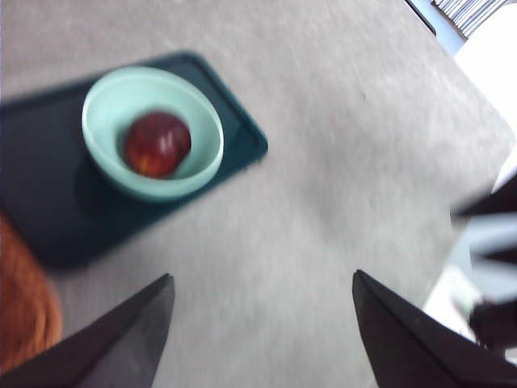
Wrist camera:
**Question:** In the camera view, is neither 'the gripper is right of the red apple' nor 'the red apple is left of the gripper' false?
**Answer:** yes

**Question:** If the camera swivels sideways, in which direction, right or left, does the red apple get centred before it is lost?
**Answer:** left

